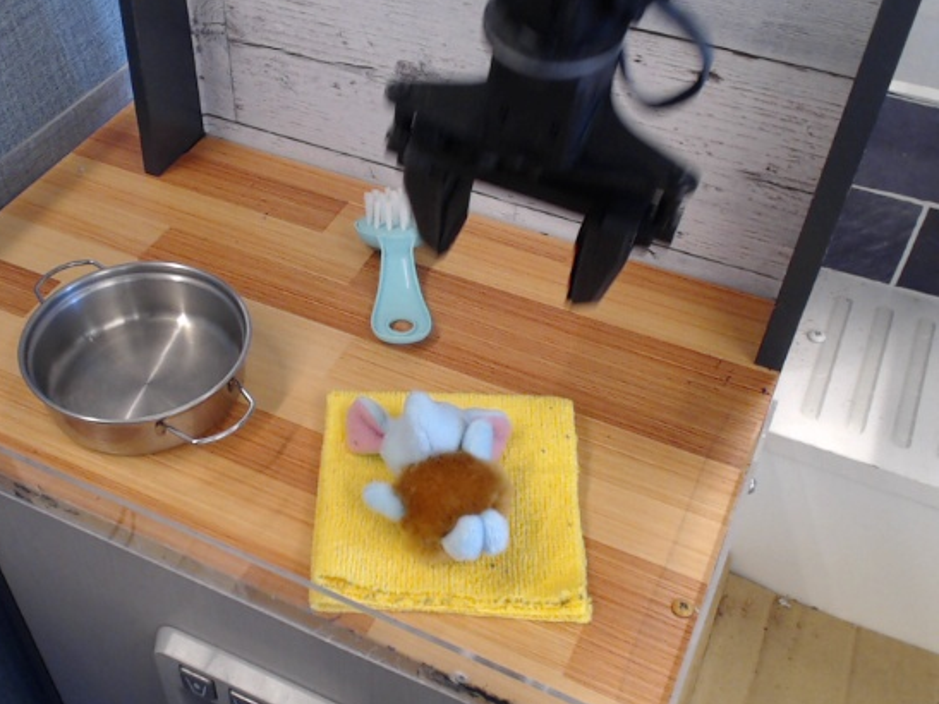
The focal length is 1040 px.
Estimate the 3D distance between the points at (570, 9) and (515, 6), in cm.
2.0
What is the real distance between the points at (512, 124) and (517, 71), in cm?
2.1
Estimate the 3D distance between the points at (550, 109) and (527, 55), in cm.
2.5
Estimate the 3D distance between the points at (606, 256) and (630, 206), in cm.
1.9
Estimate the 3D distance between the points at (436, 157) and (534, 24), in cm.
7.0
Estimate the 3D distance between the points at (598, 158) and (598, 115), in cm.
1.9
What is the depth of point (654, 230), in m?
0.336
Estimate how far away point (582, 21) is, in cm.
27.7
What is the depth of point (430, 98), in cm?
33.9
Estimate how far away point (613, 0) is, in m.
0.269
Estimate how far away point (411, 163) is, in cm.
34.8
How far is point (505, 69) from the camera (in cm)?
30.2
